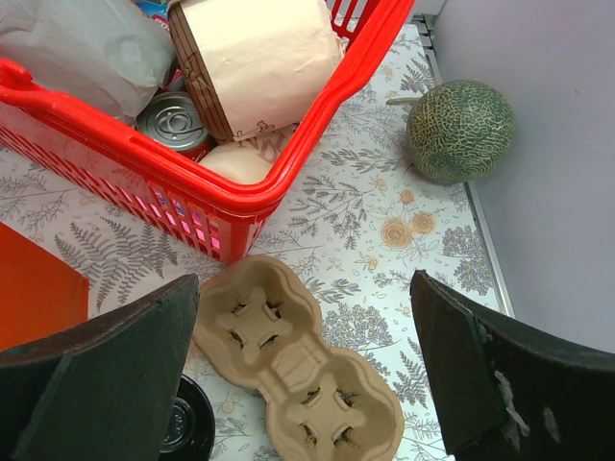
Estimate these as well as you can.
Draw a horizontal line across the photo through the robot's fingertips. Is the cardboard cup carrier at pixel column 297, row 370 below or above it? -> The cardboard cup carrier at pixel column 297, row 370 appears below the robot's fingertips in the photo.
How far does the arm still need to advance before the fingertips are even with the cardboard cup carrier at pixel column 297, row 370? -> That'd be 3.5 cm.
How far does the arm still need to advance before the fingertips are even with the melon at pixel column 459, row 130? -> That'd be 26.2 cm.
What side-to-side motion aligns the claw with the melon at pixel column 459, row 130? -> Roughly 16.2 cm right for the melon at pixel column 459, row 130.
